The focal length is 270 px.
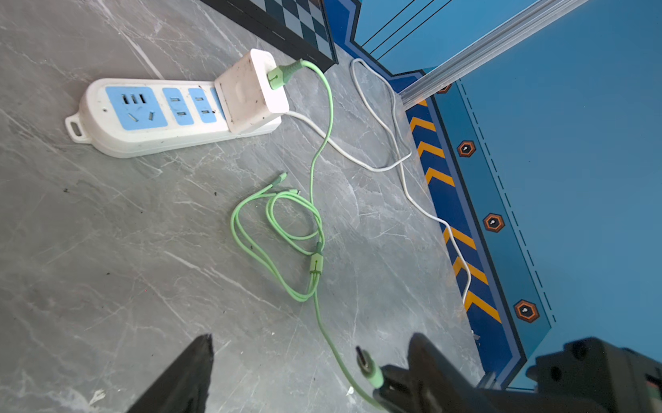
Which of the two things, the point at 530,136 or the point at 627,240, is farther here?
the point at 530,136

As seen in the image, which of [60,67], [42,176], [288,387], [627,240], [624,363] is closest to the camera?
[624,363]

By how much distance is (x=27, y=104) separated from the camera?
0.168 meters

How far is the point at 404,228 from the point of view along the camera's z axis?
22.15 inches

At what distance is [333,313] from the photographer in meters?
0.336

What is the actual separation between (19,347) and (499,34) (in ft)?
3.119

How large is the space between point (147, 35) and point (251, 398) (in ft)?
1.093

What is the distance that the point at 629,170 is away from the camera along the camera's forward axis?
1.894 feet

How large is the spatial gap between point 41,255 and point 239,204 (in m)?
0.148

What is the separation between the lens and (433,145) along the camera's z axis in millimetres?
817

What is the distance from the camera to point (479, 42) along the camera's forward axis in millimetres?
725

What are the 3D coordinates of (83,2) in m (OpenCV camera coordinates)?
(-0.215, -0.166, 0.212)

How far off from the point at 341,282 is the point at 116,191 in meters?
0.267

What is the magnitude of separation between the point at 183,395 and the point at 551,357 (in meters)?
0.167

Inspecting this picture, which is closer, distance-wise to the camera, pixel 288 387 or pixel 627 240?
pixel 288 387

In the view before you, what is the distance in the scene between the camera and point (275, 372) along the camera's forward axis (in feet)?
0.837

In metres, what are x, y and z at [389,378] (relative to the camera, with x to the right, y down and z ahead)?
(0.026, 0.073, 0.126)

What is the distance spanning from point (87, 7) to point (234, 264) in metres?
0.247

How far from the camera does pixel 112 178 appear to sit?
19.5 centimetres

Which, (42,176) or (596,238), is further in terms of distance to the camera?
(596,238)

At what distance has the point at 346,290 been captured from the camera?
0.367 metres

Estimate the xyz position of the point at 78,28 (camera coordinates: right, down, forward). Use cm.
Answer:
(-21.0, -13.8, 20.4)

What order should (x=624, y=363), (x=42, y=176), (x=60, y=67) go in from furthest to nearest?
(x=60, y=67) > (x=42, y=176) > (x=624, y=363)
